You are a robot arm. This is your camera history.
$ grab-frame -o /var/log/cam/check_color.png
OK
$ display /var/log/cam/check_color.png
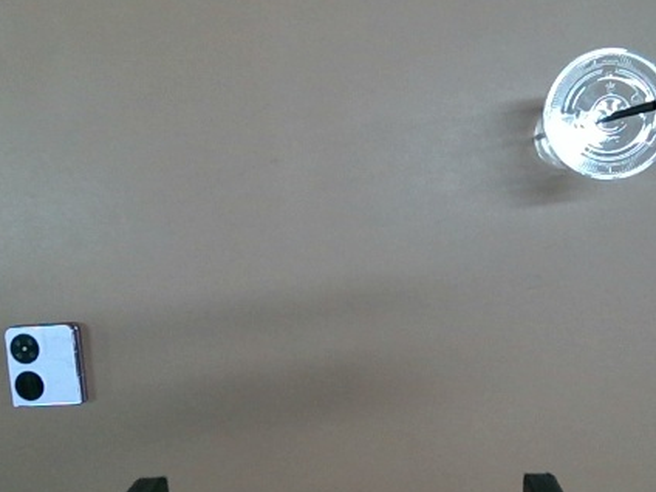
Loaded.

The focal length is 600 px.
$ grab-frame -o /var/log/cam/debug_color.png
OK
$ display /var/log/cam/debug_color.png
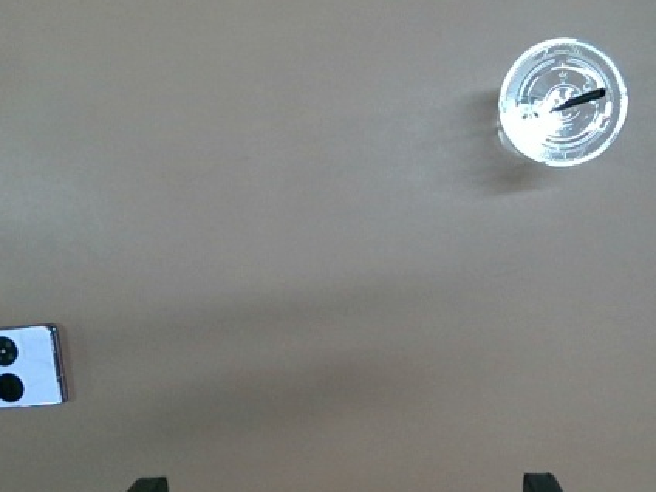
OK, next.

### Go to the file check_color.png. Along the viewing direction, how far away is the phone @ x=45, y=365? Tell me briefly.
Somewhere near 645 millimeters.

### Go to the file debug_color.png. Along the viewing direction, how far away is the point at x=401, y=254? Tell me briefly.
Somewhere near 608 millimeters.

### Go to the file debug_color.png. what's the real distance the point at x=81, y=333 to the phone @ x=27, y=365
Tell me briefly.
The distance is about 62 millimeters.

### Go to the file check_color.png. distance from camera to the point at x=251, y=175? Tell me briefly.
Around 616 millimeters.

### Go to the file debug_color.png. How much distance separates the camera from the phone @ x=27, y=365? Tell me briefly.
654 millimeters, roughly.

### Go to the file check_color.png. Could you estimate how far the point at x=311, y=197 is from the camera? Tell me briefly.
Close to 608 millimeters.

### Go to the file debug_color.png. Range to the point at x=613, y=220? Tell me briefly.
Estimated at 576 millimeters.

